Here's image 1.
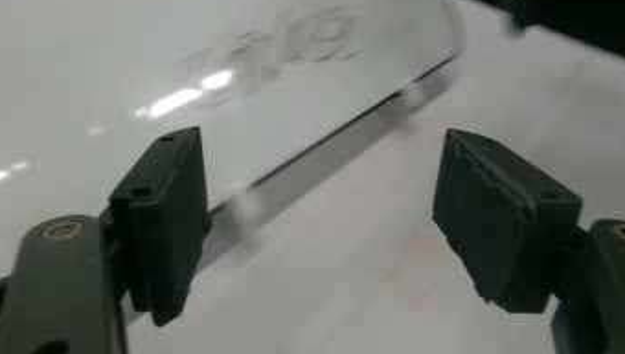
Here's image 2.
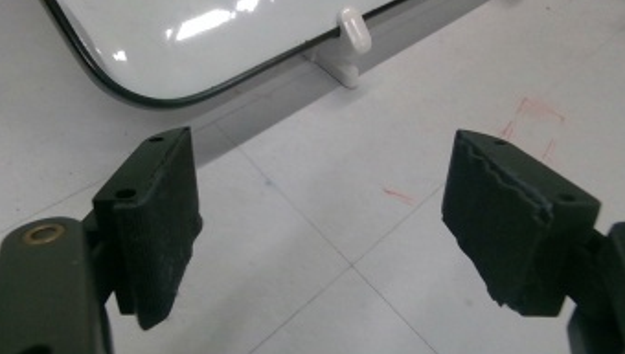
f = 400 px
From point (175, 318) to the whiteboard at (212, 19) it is 4.5 inches.
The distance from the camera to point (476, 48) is 10.2 inches.
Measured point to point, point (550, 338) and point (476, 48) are 7.0 inches apart.
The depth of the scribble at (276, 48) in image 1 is 9.5 inches.
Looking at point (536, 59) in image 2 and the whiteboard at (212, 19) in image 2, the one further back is point (536, 59) in image 2.
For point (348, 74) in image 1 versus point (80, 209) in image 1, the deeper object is point (348, 74) in image 1.
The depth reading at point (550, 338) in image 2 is 6.0 inches.
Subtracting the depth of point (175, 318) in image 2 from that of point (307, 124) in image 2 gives 2.5 inches.
